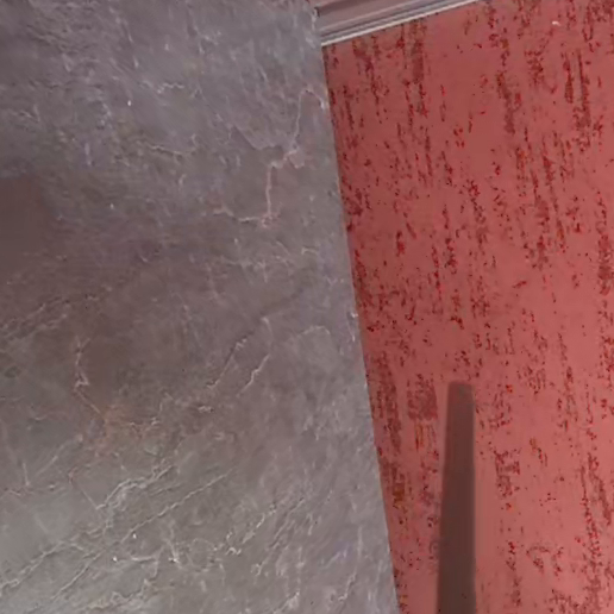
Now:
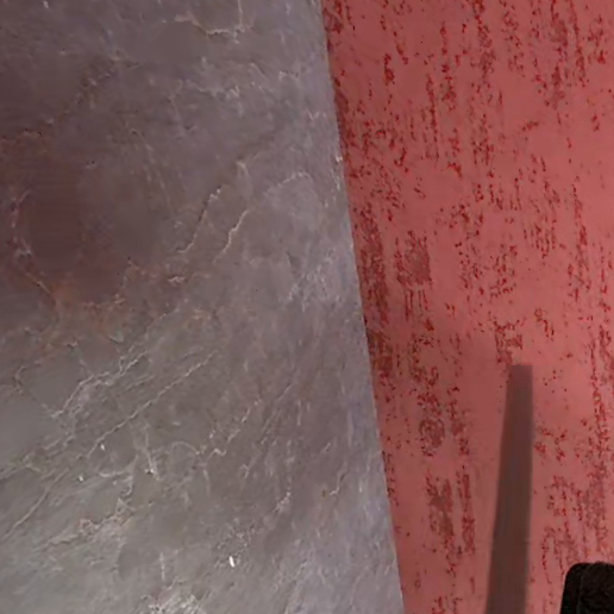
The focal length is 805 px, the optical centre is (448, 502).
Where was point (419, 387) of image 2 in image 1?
[428, 510]
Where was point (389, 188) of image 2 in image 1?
[401, 339]
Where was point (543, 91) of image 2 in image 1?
[530, 256]
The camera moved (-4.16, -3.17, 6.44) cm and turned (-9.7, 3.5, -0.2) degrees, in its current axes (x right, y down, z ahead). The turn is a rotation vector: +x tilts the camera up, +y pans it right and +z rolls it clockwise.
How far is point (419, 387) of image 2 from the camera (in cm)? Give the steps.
Match in image 1: (428, 510)
Lens distortion: small, but non-square pixels can throw off triangulation
Estimated depth ≈ 72.9 cm
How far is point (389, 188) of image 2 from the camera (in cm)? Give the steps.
Match in image 1: (401, 339)
Lens distortion: small, but non-square pixels can throw off triangulation
Estimated depth ≈ 67.9 cm
